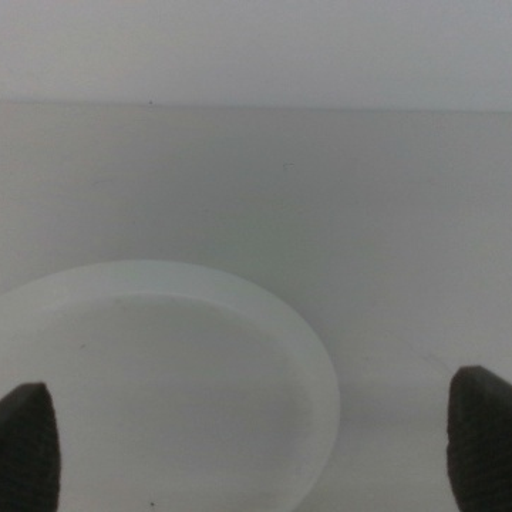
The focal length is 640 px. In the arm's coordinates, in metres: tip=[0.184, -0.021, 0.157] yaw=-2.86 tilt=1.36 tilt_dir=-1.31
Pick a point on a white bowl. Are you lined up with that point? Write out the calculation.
White bowl: at (124, 371)
Where the gripper would land, going straight down: below the picture
Gap right in the picture ≈ -0.047 m
Gap up in the picture ≈ 0.164 m
Picture right, in the arm's axes = (cos(yaw), sin(yaw)) = (cos(-2.86), sin(-2.86)) = (-0.961, -0.278)
Picture up, in the arm's axes = (-sin(yaw), cos(yaw)) = (0.278, -0.961)
Move = gap right × picture right + gap up × picture up = -0.047 × (-0.961, -0.278) + 0.164 × (0.278, -0.961) = (0.091, -0.145) m
New position = tip + move = (0.184, -0.021) + (0.091, -0.145) = (0.275, -0.166) m
Distance to move = √(0.091² + (-0.145)²) = 0.171 m
Lined up (within 0.02 m)? 0.171 ≥ 0.02, so no
